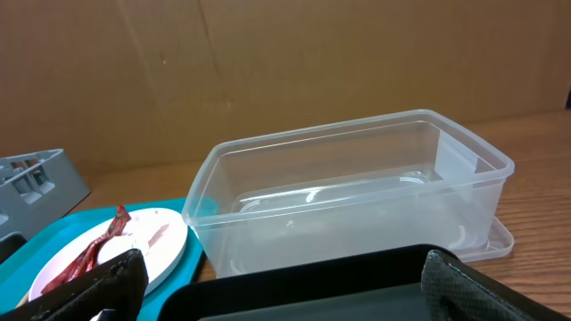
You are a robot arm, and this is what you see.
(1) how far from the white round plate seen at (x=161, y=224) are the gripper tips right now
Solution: 37.9 centimeters
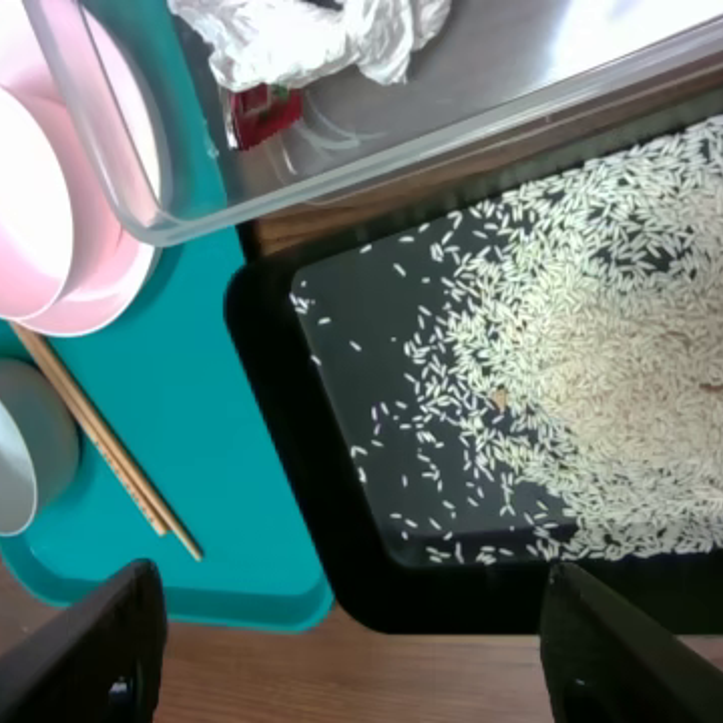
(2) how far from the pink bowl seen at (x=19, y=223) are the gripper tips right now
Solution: 36.6 centimeters
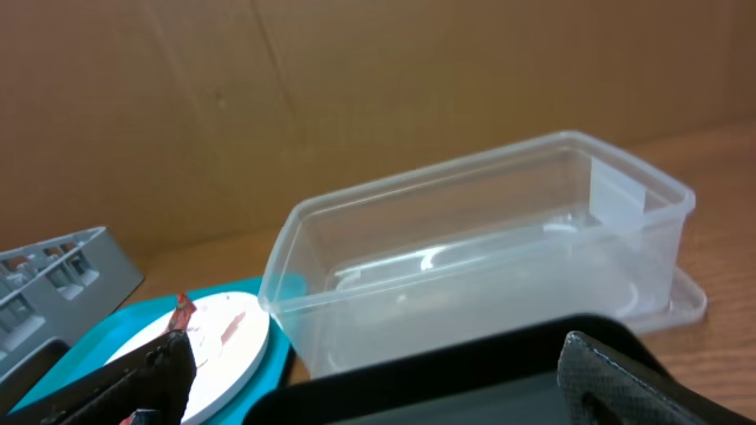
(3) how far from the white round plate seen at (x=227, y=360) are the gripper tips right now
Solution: 33.3 centimeters
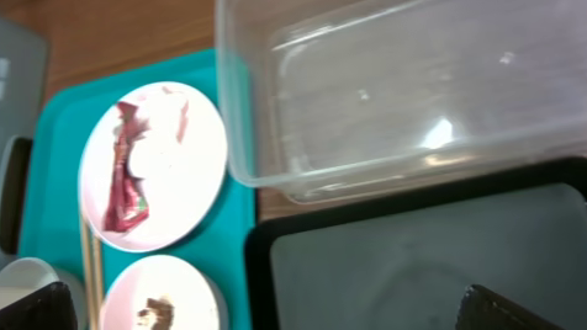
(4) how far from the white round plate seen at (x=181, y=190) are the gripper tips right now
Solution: 33.1 centimeters
